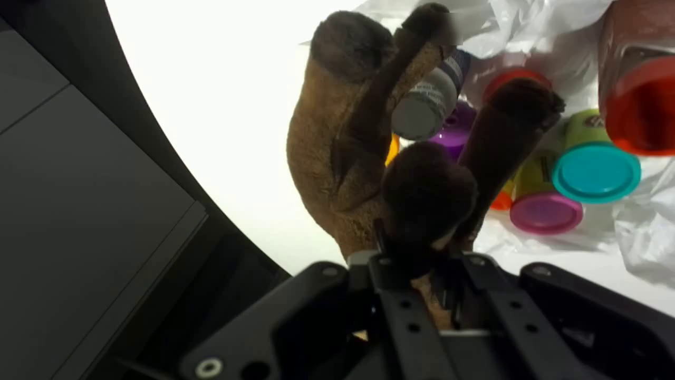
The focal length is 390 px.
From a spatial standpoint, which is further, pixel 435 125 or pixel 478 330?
pixel 435 125

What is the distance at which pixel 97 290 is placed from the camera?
186.7cm

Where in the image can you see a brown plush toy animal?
(321, 137)

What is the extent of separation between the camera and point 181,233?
7.332 ft

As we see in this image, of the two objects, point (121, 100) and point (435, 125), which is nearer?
point (435, 125)

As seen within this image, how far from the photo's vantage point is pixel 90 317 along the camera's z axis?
1.824 meters

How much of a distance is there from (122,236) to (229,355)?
7.270 ft

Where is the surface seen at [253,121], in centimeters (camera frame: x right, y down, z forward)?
(-10.2, -8.3, 45.6)

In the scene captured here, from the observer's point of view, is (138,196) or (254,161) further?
(138,196)

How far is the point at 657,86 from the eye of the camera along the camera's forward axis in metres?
0.165

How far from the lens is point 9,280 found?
1625 mm

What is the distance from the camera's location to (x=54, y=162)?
182.8cm

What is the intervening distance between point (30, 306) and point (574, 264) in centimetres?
205.1

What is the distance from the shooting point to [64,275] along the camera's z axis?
1.776 meters

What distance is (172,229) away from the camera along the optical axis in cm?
220.7

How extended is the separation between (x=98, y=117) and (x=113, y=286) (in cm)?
87.2

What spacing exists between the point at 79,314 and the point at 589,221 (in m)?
2.119

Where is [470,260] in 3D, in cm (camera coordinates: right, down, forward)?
(4.4, 2.3, 13.0)
